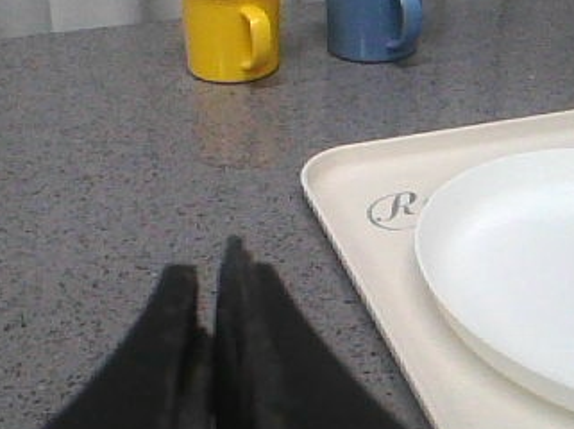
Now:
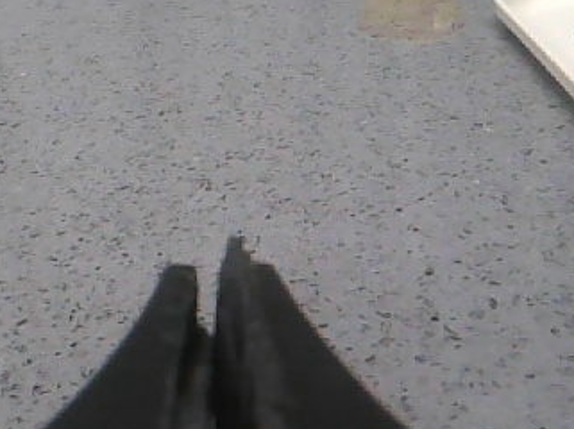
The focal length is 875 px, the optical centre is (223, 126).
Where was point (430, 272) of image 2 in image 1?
out of view
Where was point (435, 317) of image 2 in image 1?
out of view
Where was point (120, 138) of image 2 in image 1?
out of view
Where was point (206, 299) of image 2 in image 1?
out of view
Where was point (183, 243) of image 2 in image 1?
out of view
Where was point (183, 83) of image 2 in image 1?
[26, 285]
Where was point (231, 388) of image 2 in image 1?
on the gripper
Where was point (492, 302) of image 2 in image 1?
out of view
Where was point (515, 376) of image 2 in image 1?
out of view
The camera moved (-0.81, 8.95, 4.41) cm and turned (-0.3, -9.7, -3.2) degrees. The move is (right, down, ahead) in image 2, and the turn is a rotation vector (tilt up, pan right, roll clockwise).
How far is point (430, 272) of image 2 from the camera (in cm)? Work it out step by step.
Same point in image 1: out of view, so can't triangulate
Depth by eye ≈ 24.6 cm
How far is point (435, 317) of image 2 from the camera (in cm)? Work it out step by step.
Same point in image 1: out of view, so can't triangulate
Depth by eye ≈ 22.9 cm
